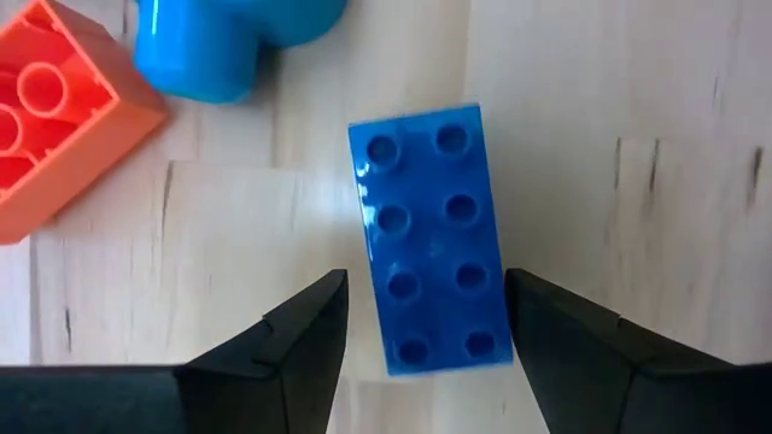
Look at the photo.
* **jaw alignment to the orange brick at x=54, y=115:** Left 4in, then up 2in
* **estimated depth of the orange brick at x=54, y=115:** 4in
* **Wrist-cam up/down from the tool axis toward the blue brick at x=431, y=235:** Up
